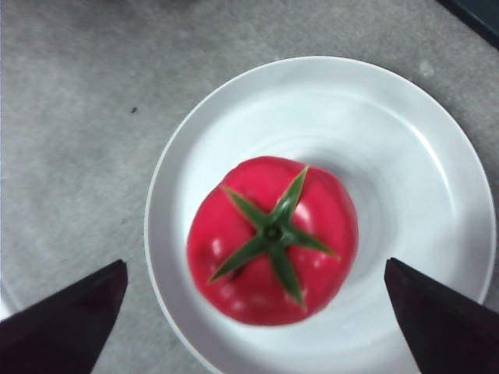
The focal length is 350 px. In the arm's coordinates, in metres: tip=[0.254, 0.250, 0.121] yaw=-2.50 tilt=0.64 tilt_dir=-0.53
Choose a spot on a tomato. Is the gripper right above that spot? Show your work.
Tomato: at (273, 240)
Where the gripper would land: (271, 269)
Error right in the image ~ 0.001 m
Error up in the image ~ 0.012 m
Image right, in the arm's axes = (cos(yaw), sin(yaw)) = (cos(-2.50), sin(-2.50)) = (-0.801, -0.598)
Image up, in the arm's axes = (-sin(yaw), cos(yaw)) = (0.598, -0.801)
Move = error right * image right + error up * image up = 0.001 * (-0.801, -0.598) + 0.012 * (0.598, -0.801) = (0.006, -0.010) m
Target = tip + move = (0.254, 0.250) + (0.006, -0.010) = (0.260, 0.240) m
Distance to move = sqrt(0.006**2 + (-0.010)**2) = 0.012 m
Lined up (within 0.02 m)? 0.012 < 0.02, so yes
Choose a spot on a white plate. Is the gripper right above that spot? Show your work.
White plate: at (391, 140)
Where the gripper would land: (271, 269)
Error right in the image ~ 0.055 m
Error up in the image ~ 0.071 m
Image right, in the arm's axes = (cos(yaw), sin(yaw)) = (cos(-2.50), sin(-2.50)) = (-0.801, -0.598)
Image up, in the arm's axes = (-sin(yaw), cos(yaw)) = (0.598, -0.801)
Move = error right * image right + error up * image up = 0.055 * (-0.801, -0.598) + 0.071 * (0.598, -0.801) = (-0.002, -0.090) m
Target = tip + move = (0.254, 0.250) + (-0.002, -0.090) = (0.252, 0.160) m
Distance to move = sqrt((-0.002)**2 + (-0.090)**2) = 0.090 m
Lined up (within 0.02 m)? 0.090 >= 0.02, so no
